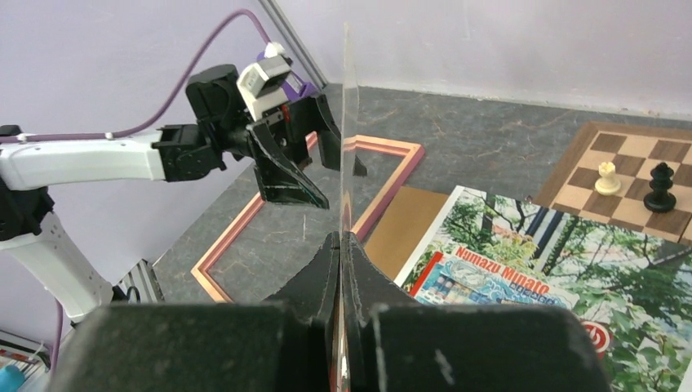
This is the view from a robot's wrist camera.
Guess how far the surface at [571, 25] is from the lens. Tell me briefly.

0.473 metres.

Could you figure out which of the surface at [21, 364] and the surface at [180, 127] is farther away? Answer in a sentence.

My answer is the surface at [21, 364].

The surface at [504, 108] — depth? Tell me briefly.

Maybe 0.613 metres.

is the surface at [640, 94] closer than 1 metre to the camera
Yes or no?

Yes.

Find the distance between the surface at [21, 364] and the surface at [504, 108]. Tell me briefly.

Close to 1.224 metres.

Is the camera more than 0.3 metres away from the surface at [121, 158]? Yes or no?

Yes.

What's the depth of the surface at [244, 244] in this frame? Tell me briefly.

Close to 0.753 metres.

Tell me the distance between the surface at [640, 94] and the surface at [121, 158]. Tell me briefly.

Estimated: 0.694 metres.

